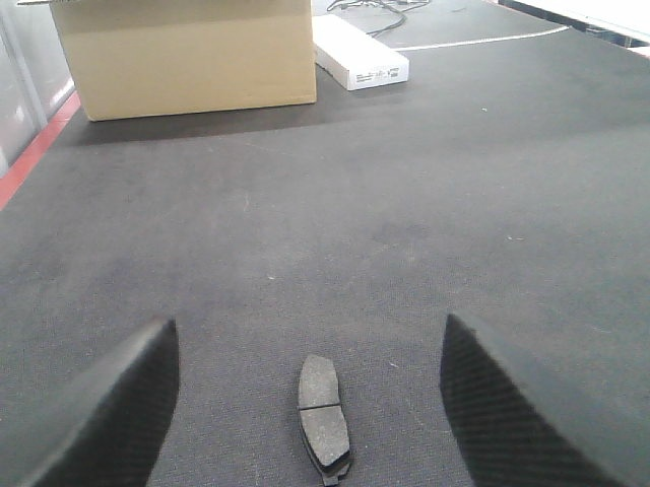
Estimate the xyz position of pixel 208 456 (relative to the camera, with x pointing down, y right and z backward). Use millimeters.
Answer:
(171, -77, -367)

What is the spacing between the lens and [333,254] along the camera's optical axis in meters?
0.56

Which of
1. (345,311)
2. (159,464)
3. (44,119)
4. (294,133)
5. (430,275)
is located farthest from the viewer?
(44,119)

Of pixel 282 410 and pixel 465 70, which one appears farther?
pixel 465 70

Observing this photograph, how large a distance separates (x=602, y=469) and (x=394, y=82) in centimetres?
105.9

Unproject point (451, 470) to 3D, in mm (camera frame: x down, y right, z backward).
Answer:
(171, 94, -347)

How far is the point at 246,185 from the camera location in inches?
28.46

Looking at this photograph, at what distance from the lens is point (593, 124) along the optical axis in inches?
32.34

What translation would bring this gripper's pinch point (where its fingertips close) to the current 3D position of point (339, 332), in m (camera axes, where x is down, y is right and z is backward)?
(0.072, 0.023, -0.340)

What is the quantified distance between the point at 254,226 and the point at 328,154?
0.23 metres

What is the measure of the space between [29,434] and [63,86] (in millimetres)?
1231

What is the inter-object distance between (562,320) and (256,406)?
11.05 inches

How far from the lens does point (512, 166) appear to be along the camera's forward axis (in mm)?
716

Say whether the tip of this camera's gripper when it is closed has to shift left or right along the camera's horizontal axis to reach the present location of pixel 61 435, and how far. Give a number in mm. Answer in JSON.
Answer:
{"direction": "left", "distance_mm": 35}

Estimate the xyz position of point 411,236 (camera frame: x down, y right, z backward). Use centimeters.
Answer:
(1.8, 11.3, -58.3)

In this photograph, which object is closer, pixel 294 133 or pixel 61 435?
pixel 61 435

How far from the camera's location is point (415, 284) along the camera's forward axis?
1.675ft

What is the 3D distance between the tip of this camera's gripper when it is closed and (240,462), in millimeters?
285

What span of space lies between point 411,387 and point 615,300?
221 mm

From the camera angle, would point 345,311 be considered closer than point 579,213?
Yes

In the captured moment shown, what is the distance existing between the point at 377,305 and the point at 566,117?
1.891ft

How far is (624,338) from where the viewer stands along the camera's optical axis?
43.3cm

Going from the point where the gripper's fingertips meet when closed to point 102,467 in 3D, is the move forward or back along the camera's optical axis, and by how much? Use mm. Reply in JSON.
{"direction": "back", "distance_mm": 43}

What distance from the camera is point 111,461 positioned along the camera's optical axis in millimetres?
81

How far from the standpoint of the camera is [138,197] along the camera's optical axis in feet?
2.33

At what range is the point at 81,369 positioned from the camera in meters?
0.44

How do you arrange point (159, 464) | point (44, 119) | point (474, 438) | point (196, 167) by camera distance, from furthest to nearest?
1. point (44, 119)
2. point (196, 167)
3. point (159, 464)
4. point (474, 438)
